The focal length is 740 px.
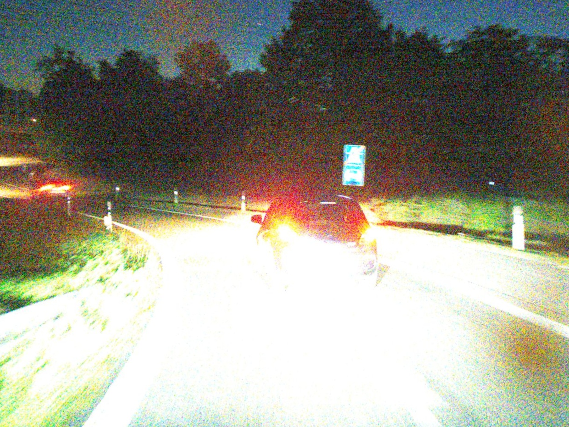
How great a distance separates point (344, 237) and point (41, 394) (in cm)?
595

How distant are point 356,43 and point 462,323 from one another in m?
35.7

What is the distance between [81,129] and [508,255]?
70.2 m

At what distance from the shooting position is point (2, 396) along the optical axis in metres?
4.96

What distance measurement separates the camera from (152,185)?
74129 mm

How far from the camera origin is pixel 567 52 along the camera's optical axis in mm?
69738

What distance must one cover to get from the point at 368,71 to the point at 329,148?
7.65 meters

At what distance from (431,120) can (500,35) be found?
4.81 m

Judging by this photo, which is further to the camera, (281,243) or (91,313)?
(281,243)

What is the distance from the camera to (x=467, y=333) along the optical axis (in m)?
7.96

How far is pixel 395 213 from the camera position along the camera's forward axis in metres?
37.3

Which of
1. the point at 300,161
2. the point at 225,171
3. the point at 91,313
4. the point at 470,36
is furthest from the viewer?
the point at 225,171

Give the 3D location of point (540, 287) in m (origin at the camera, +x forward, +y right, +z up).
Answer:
(11.45, 4.03, -1.11)

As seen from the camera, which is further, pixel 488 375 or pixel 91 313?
pixel 91 313

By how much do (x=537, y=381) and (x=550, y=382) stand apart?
185 mm

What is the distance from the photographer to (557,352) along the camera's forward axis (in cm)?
699

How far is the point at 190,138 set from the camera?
8020cm

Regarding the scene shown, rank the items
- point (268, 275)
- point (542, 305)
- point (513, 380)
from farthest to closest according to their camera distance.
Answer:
1. point (268, 275)
2. point (542, 305)
3. point (513, 380)

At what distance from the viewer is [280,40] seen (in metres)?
44.0

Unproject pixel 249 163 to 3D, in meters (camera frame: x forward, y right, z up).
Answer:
(77.67, -3.66, 4.93)

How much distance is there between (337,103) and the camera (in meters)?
44.9

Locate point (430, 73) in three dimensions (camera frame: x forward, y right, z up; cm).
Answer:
(3449, 690, 632)

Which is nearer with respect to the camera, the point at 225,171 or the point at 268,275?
the point at 268,275
